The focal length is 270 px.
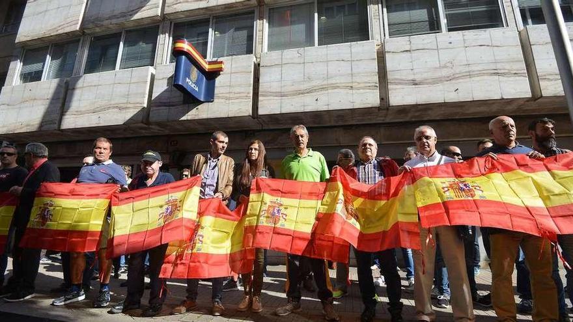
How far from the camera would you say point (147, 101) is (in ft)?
28.2

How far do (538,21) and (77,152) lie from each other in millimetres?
14874

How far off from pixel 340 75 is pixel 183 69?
4.16 metres

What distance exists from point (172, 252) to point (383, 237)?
8.13ft

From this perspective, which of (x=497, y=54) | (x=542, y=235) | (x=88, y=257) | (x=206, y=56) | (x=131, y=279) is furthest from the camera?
(x=206, y=56)

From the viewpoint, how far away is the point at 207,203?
3.53 m

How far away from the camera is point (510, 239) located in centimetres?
266

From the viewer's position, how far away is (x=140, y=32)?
31.8 feet

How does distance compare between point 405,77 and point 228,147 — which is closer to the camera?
point 405,77

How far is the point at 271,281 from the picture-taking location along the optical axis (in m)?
4.99

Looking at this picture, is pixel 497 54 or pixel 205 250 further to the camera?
pixel 497 54

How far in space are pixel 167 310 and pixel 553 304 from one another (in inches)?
155

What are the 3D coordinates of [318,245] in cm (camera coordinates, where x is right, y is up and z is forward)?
(35, -94, 305)

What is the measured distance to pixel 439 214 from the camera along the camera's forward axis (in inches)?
109

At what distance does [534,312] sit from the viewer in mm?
2555

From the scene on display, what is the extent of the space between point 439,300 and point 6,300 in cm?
562

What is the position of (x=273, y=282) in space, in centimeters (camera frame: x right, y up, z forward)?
(-23, -218, 490)

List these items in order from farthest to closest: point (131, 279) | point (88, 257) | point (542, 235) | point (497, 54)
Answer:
point (497, 54), point (88, 257), point (131, 279), point (542, 235)

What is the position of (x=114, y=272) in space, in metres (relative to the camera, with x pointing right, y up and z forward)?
(-3.36, -2.17, 5.33)

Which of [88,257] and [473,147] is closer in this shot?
[88,257]

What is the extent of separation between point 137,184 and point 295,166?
7.34 ft

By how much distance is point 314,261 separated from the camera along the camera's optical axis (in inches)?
124

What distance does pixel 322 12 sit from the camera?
331 inches
